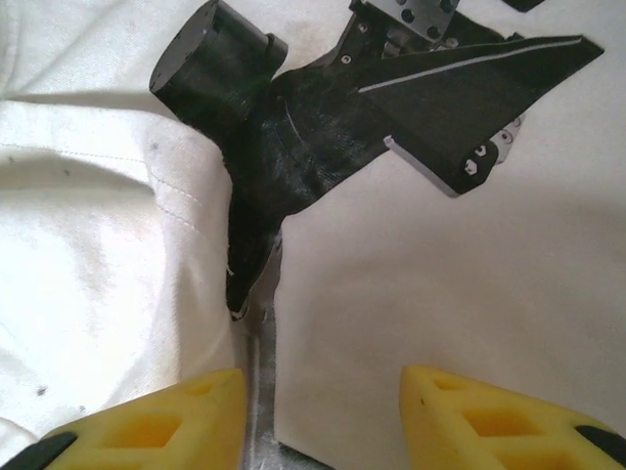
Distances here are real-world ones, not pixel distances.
<question>Tell me the distance between pixel x=518, y=286 and pixel x=350, y=10.</question>
<answer>86mm</answer>
<question>depth of pixel x=518, y=286</question>
<answer>93mm</answer>
<question>Which is the more faraway one, pixel x=239, y=393 or pixel x=9, y=254?</question>
<answer>Pixel x=9, y=254</answer>
<question>For this image, determine the depth of pixel x=30, y=246.</question>
<answer>139mm</answer>
<question>distance from camera to pixel x=123, y=62?</question>
<answer>136mm</answer>
<question>Find the real distance, not the image one, between pixel x=91, y=197 and pixel x=30, y=246.</question>
<answer>28mm</answer>
<question>Give me the direct distance from pixel x=123, y=62 to pixel x=9, y=254.</question>
<answer>78mm</answer>
<question>Compute the depth of pixel x=91, y=197 in camera coordinates.</question>
<answer>137mm</answer>
